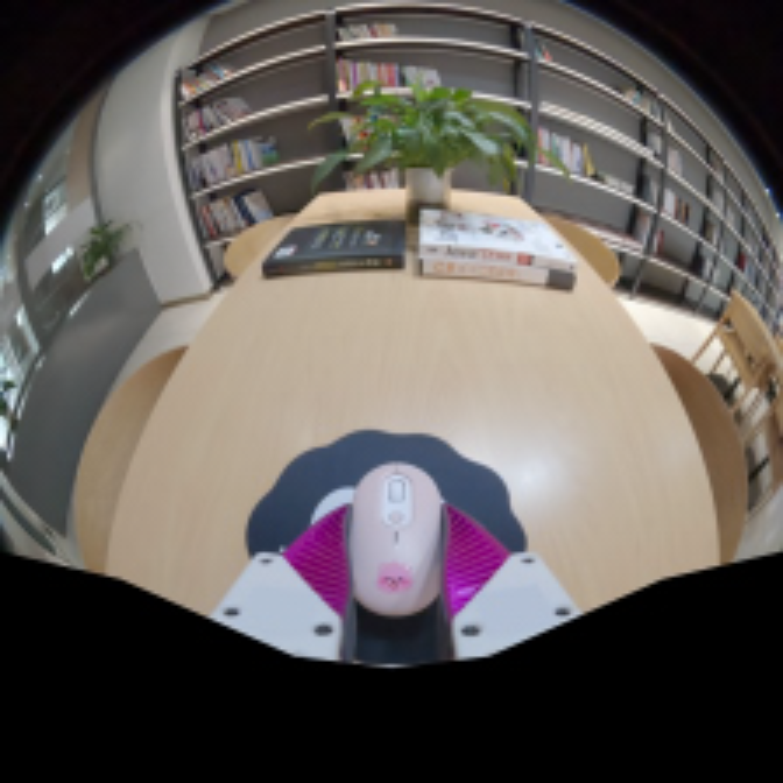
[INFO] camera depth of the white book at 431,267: 44 cm.
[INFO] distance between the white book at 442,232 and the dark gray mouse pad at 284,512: 46 cm.
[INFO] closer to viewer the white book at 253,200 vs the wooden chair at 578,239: The wooden chair.
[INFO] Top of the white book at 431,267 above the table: 3 cm.
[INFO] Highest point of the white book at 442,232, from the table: 5 cm.
